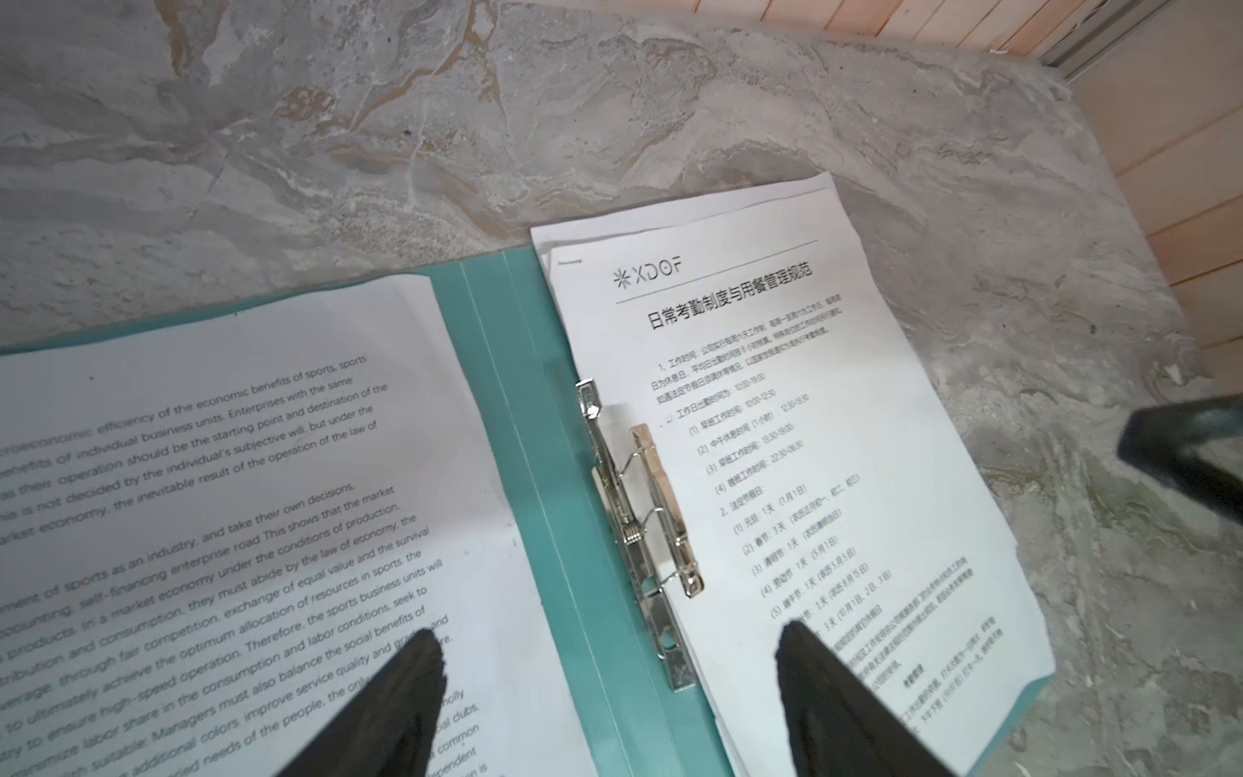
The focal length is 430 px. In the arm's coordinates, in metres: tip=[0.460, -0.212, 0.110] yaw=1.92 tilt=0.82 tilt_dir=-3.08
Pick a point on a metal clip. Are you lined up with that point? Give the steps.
Metal clip: at (665, 493)
Where the gripper would land if lowered straight down: (538, 605)
Gap right in the picture ≈ 0.051 m
Gap up in the picture ≈ 0.042 m
Picture right, in the arm's axes = (cos(yaw), sin(yaw)) = (cos(1.92), sin(1.92)) = (-0.342, 0.940)
Picture up, in the arm's axes = (-sin(yaw), cos(yaw)) = (-0.940, -0.342)
Move = gap right * picture right + gap up * picture up = 0.051 * (-0.342, 0.940) + 0.042 * (-0.940, -0.342) = (-0.057, 0.034) m
New position = tip + move = (0.460, -0.212) + (-0.057, 0.034) = (0.403, -0.178) m
Length of the move = sqrt((-0.057)^2 + 0.034^2) = 0.066 m
Lined up (within 0.02 m)? 0.066 >= 0.02, so no
